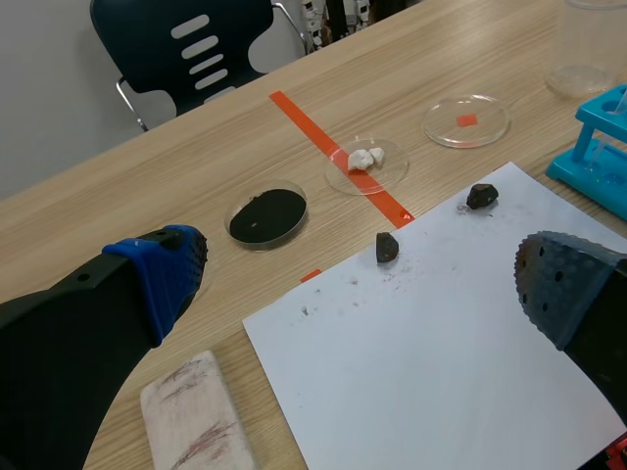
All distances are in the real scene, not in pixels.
How much distance lies between point [504, 222] and point [348, 33], point to point? No need to be exact. Reply in plain English.
181 centimetres
If I drew a straight line from point [571, 214] to point [147, 254], how long would it be? No need to be exact. Reply in plain English.
approx 34 centimetres
Need the closer of point [225, 70] and point [267, 415] to the camera. Reply in plain English.
Closer: point [267, 415]
If you measured straight from point [225, 70] to point [528, 396] with a ruler, what would you get? No need to be exact. Reply in plain English.
roughly 113 centimetres
What is the depth value of point [528, 396]? No need to be exact. Reply in plain English.
Around 25 centimetres.
Camera-to-point [348, 33] range? No need to be exact. Reply in plain English.
I'd say 184 centimetres.
